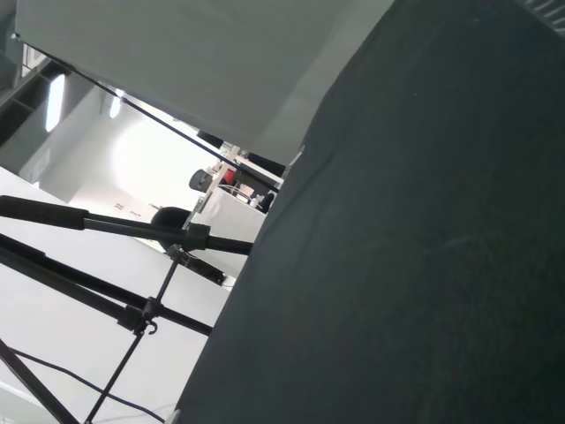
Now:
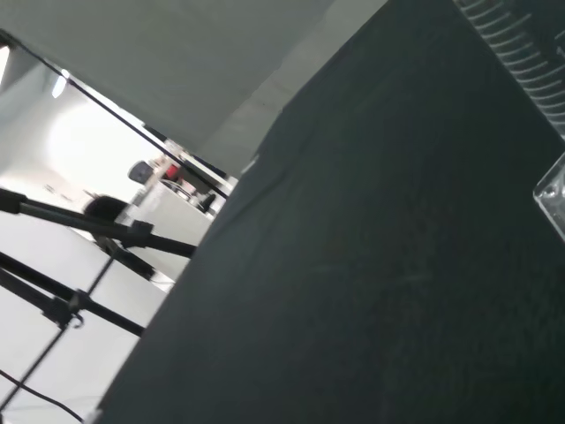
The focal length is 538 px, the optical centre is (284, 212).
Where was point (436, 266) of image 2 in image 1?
[481, 227]
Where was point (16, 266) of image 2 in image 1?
[90, 280]
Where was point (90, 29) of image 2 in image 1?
[134, 47]
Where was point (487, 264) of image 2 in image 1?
[532, 218]
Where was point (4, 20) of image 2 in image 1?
[55, 49]
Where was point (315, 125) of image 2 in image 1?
[356, 107]
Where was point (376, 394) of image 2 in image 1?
[428, 364]
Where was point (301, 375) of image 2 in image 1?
[355, 354]
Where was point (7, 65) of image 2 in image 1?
[64, 92]
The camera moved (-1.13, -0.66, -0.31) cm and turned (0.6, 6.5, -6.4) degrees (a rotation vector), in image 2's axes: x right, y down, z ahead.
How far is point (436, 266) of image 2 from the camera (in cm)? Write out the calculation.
Same point in image 1: (481, 227)
Lens distortion: small
Without the rotation = (481, 227) rotated by (-0.6, -6.5, 6.4) degrees = (411, 250)
Parallax in x = 411 − 436 = -25 px
Pixels from centre = 411 − 284 = 127 px
Depth = (focal length × move right − pixels from centre × move ahead) / parallax = (538 × (-1.13) − 127 × (-0.31)) / (-25) = (-607.94 − (-39.37)) / (-25) = -568.57 / (-25) = 22.7 cm
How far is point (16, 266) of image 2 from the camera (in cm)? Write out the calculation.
Same point in image 1: (90, 280)
Lens distortion: small
Without the rotation = (90, 280) rotated by (-0.6, -6.5, 6.4) degrees = (10, 263)
Parallax in x = 10 − 16 = -6 px, too small to triangulate
Depth ≈ 84.9 cm
